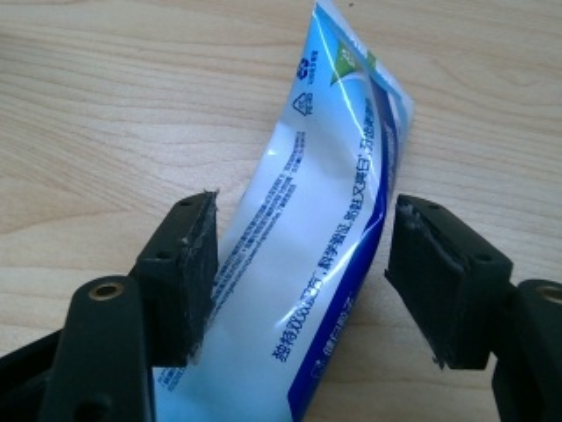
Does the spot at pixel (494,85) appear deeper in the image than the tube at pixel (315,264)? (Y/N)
Y
